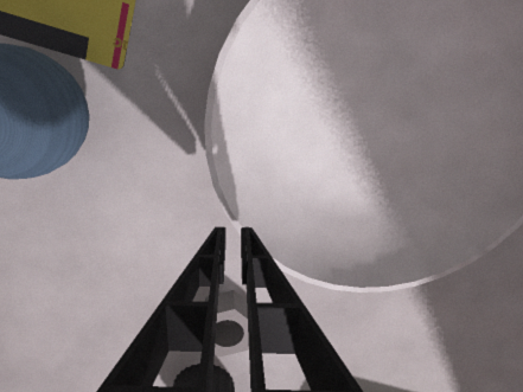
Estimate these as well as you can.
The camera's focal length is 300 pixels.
(1) How far is the nut beyond where the jaws currently end, along the gripper axis in centimetres? Number only.
Solution: 3.3
(2) How much should the claw move across and up or down to aim at the nut in centimetres?
Solution: left by 0.1; down by 9.1
(3) How far is the ball from where the picture was taken in centimetres? Number only.
Solution: 10.6
